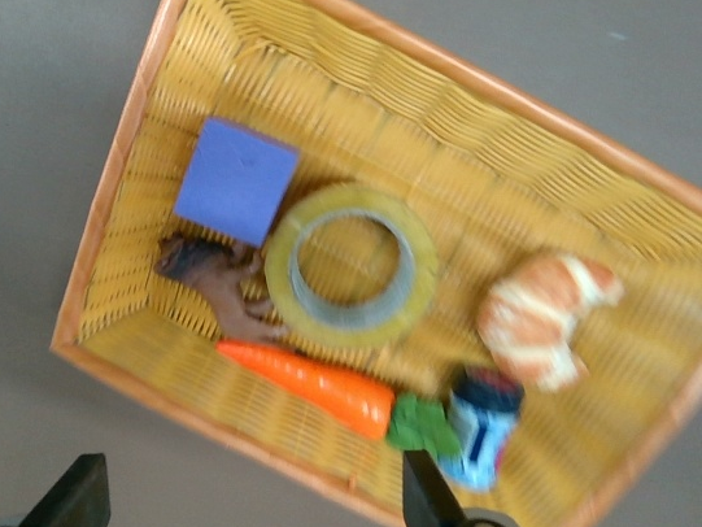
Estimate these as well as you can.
Would the brown toy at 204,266 have to move leftward in the picture to reach its centre? No.
Sliding the tape straight sideways in the image until it meets the brown toy, which direction would it travel: left or right? Left.
Working left-to-right across the frame, which of the purple block at 239,173 and the tape gets handled last, the purple block at 239,173 or the tape? The tape.
Scanning the photo from top to bottom, do you reach the brown toy before the orange carrot? Yes.
Plotting raw top-origin pixel (x, y) centers on a standard y-up chart, which point sits nearer the chart's bottom, the purple block at 239,173 or the orange carrot? The purple block.
